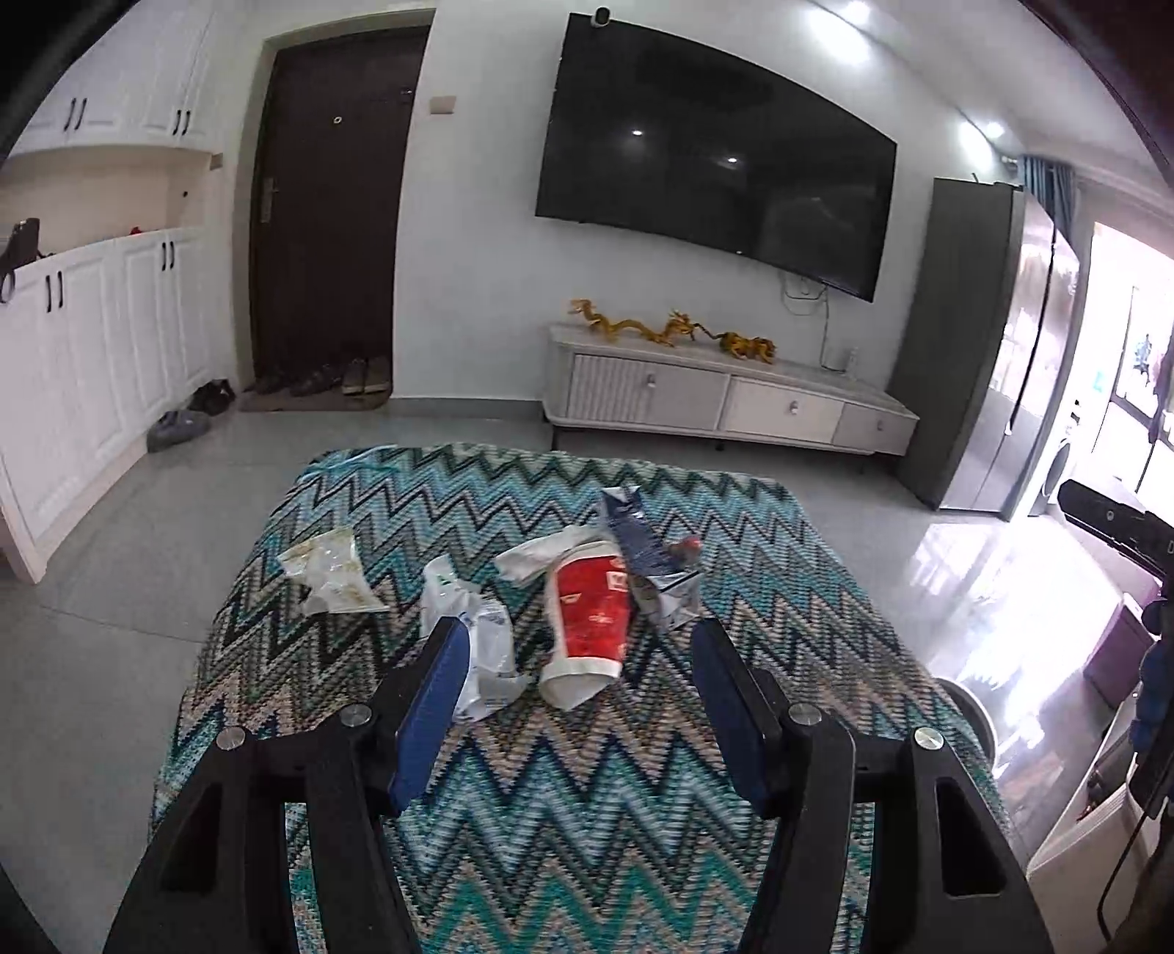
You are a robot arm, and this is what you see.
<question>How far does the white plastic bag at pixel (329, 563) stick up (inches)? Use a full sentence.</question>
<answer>As it sits, the white plastic bag at pixel (329, 563) is 1.5 in tall.</answer>
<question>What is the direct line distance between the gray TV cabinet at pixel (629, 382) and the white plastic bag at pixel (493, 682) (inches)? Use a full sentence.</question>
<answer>Going straight from the gray TV cabinet at pixel (629, 382) to the white plastic bag at pixel (493, 682) covers 52.8 in.</answer>
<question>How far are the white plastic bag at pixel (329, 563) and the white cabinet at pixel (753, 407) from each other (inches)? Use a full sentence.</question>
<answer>The distance from the white plastic bag at pixel (329, 563) to the white cabinet at pixel (753, 407) is 63.7 in.</answer>
